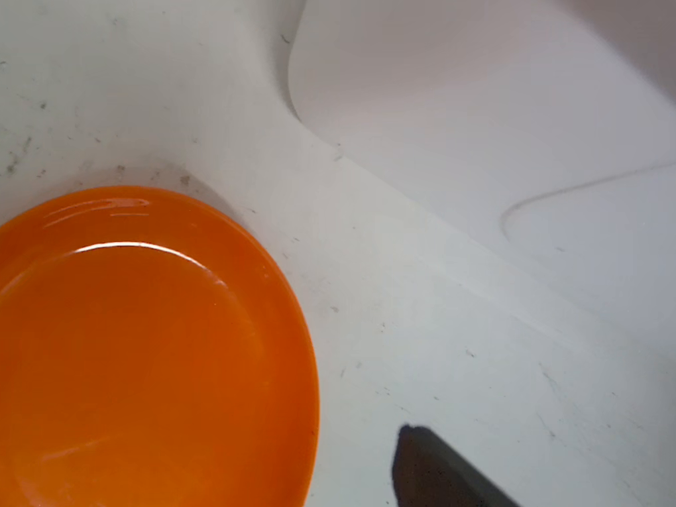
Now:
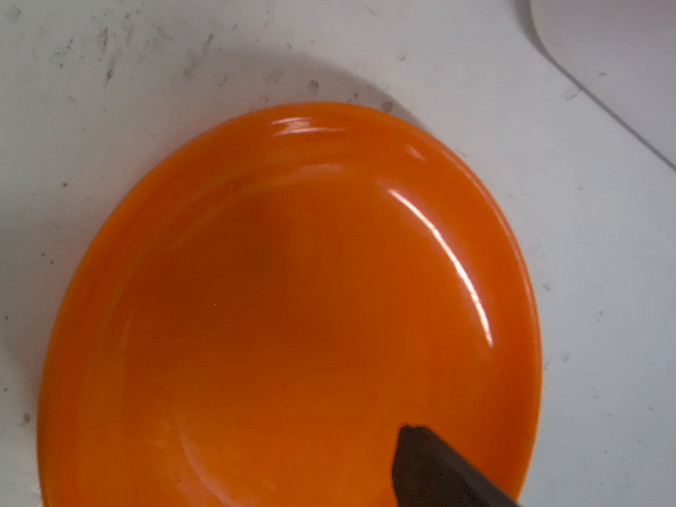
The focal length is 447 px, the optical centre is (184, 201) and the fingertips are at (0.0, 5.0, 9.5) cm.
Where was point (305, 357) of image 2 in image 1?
[126, 390]
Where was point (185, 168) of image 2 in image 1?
[3, 247]
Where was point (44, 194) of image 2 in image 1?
out of view
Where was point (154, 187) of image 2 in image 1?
out of view
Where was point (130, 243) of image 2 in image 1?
out of view
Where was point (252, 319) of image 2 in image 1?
[76, 364]
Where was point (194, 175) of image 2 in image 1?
[13, 252]
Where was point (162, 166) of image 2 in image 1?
out of view
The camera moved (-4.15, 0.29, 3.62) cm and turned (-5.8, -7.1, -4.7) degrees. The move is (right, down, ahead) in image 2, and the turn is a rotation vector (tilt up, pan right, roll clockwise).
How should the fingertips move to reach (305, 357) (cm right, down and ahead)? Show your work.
Same point in image 1: (126, 390)
Lens distortion: small
Corrected for the turn = (126, 390) rotated by (5.8, 7.1, 4.7) degrees = (170, 334)
Shift in x = 170 - 305 = -135 px
Pixels from centre = 170 - 184 = -14 px
Depth = (focal length * move right - pixels from centre * move ahead) / shift = (447 * (-4.15) - (-14) * 3.62) / (-135) = (-1855.05 - (-50.68)) / (-135) = -1804.37 / (-135) = 13.4 cm
Right of the camera ≈ 3.6 cm
Down from the camera ≈ 4.4 cm
Offset = (right, down, depth) - fingertips = (3.6, 4.4, 13.4) - (0.0, 5.0, 9.5) = (3.6, -0.6, 3.9) cm
Between the fingers? no
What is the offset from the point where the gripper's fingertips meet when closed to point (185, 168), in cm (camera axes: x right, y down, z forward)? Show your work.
Same point in image 1: (3, 247)
Lens distortion: small
Corrected for the turn = (3, 247) rotated by (5.8, 7.1, 4.7) degrees = (64, 189)
Shift in x = 64 - 185 = -121 px
Pixels from centre = 64 - 184 = -120 px
Depth = (focal length * move right - pixels from centre * move ahead) / shift = (447 * (-4.15) - (-120) * 3.62) / (-121) = (-1855.05 - (-434.4)) / (-121) = -1420.65 / (-121) = 11.7 cm
Right of the camera = (x - centre x) * depth / focal length = (185 - 184) * 11.7 / 447 = 0.0 cm
Down from the camera = (y - centre y) * depth / focal length = (168 - 201) * 11.7 / 447 = -0.9 cm
Offset = (right, down, depth) - fingertips = (0.0, -0.9, 11.7) - (0.0, 5.0, 9.5) = (0.0, -5.9, 2.2) cm
Between the fingers? no
